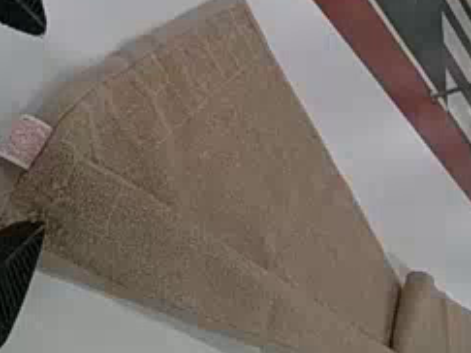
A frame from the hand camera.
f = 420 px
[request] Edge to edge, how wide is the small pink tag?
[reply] ~2 centimetres.
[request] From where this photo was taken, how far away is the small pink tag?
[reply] ~24 centimetres.
